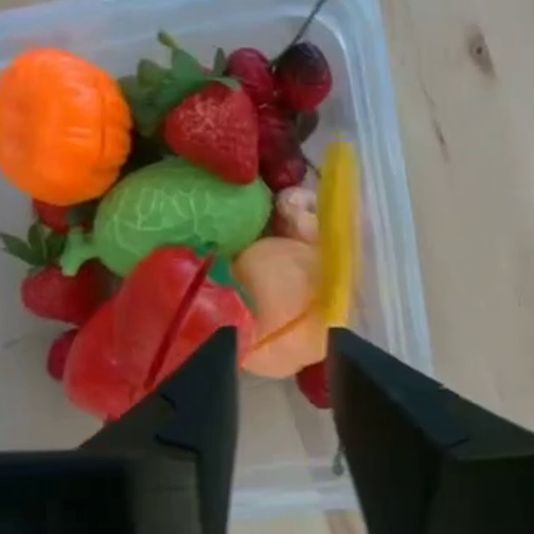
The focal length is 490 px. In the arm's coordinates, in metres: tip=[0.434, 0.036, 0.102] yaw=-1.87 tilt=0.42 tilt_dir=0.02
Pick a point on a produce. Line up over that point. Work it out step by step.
Produce: pixel (174, 208)
Going straight down, the gripper lands at: (304, 326)
Gap right in the image ≈ -0.044 m
Gap up in the image ≈ 0.040 m
Image right, in the arm's axes = (cos(yaw), sin(yaw)) = (cos(-1.87), sin(-1.87)) = (-0.295, -0.956)
Image up, in the arm's axes = (-sin(yaw), cos(yaw)) = (0.956, -0.295)
Move = gap right × image right + gap up × image up = -0.044 × (-0.295, -0.956) + 0.040 × (0.956, -0.295) = (0.051, 0.030) m
Target = tip + move = (0.434, 0.036) + (0.051, 0.030) = (0.485, 0.066) m
Length of the move = √(0.051² + 0.030²) = 0.059 m
Lined up before the move (within 0.02 m)? 0.059 ≥ 0.02, so no
